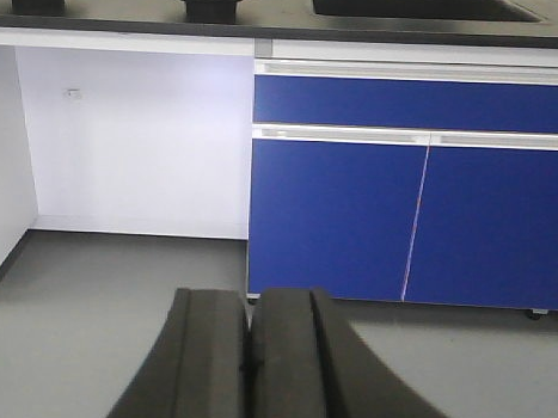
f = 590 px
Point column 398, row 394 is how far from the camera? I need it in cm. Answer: 8.3 centimetres
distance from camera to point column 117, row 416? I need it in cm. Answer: 7.9 centimetres
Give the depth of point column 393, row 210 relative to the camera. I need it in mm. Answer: 1405 millimetres
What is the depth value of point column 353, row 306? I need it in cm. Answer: 161.3 centimetres
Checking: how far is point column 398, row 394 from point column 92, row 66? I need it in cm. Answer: 166.0 centimetres
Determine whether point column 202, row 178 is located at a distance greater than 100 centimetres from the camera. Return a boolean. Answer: true
